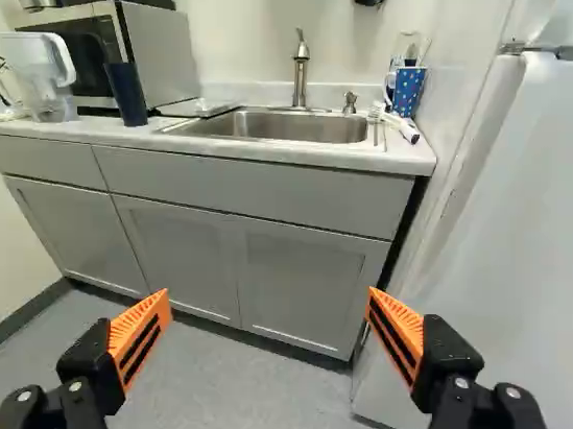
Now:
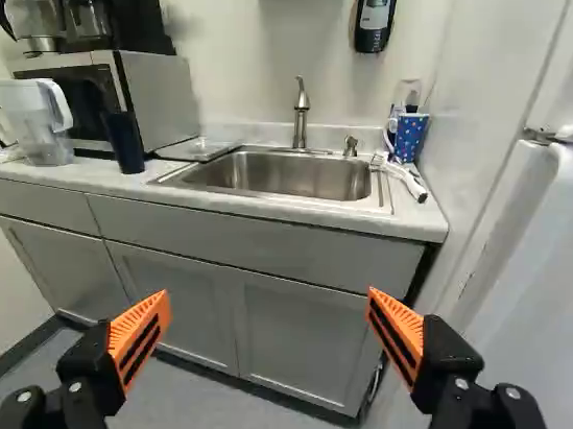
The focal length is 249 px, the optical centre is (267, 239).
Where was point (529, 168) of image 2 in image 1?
[504, 79]
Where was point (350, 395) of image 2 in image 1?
[343, 338]
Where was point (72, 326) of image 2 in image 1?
[81, 288]
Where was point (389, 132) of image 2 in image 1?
[388, 87]
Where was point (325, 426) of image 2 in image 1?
[321, 369]
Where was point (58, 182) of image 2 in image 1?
[65, 134]
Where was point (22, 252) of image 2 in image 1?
[30, 212]
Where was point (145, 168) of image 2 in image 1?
[148, 122]
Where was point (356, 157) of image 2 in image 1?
[355, 113]
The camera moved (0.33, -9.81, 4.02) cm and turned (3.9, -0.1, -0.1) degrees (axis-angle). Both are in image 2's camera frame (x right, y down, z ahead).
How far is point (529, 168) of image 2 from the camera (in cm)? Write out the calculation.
Match in image 1: (504, 79)
Lens distortion: too large to triangulate
Depth ~ 26.6 cm
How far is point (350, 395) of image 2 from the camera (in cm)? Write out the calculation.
Match in image 1: (343, 338)
Lens distortion: small
Corrected for the turn = (343, 338) rotated by (-3.9, 0.1, 0.1) degrees = (346, 358)
Shift in y = 358 - 395 = -37 px
Pixels from centre = 358 - 239 = 119 px
Depth = (focal length * move down - pixels from centre * move ahead) / shift = (249 * (-9.81) - 119 * 4.02) / (-37) = (-2442.69 - 478.38) / (-37) = -2921.07 / (-37) = 78.9 cm
